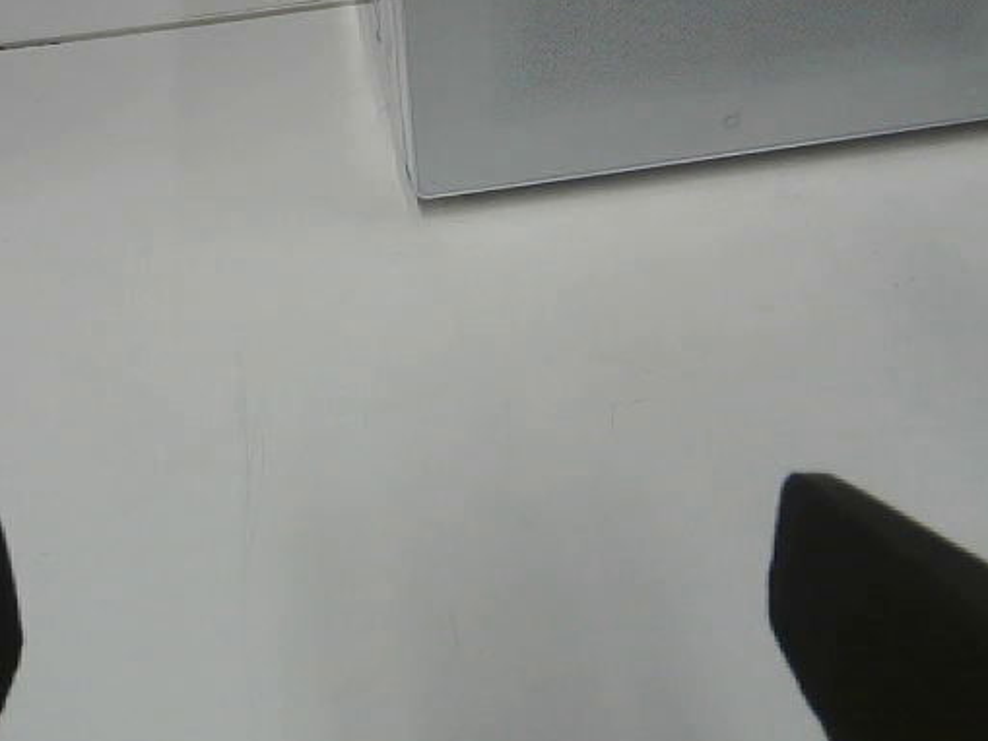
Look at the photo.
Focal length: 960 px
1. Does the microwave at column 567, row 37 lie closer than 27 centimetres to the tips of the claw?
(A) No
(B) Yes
A
